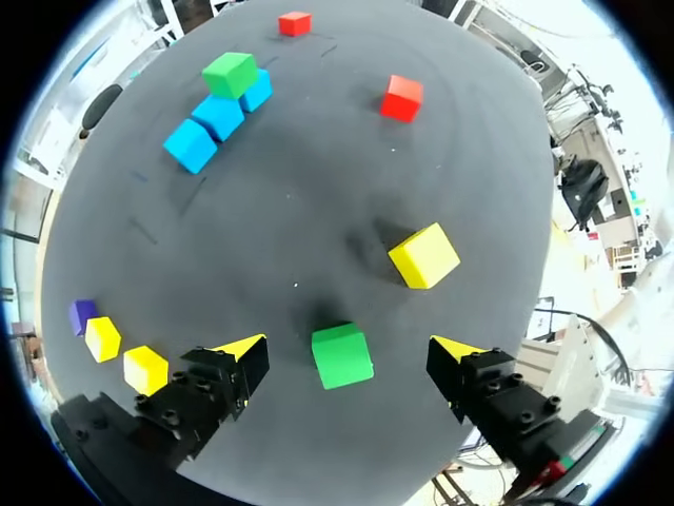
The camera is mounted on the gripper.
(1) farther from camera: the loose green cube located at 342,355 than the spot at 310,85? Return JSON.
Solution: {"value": false}
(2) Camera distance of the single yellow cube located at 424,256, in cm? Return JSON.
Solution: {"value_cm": 12.4}
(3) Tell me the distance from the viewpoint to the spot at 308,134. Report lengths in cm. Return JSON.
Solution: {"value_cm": 15.7}
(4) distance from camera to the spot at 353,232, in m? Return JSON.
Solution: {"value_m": 0.152}
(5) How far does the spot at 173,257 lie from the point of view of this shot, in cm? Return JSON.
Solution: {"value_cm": 13.2}
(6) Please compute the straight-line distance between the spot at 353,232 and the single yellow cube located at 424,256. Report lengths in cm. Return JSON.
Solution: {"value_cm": 5.3}
